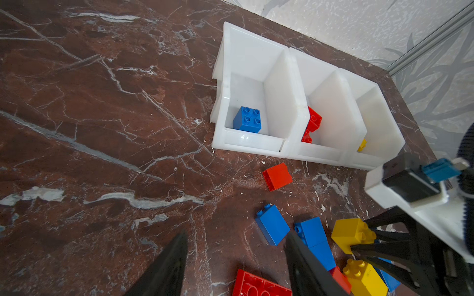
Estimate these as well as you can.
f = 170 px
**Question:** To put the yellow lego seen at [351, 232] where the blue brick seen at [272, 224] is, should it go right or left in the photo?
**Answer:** Left.

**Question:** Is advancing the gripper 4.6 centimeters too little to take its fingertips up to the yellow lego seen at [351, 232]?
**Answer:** Yes.

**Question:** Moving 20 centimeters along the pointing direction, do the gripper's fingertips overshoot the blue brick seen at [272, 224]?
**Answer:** Yes.

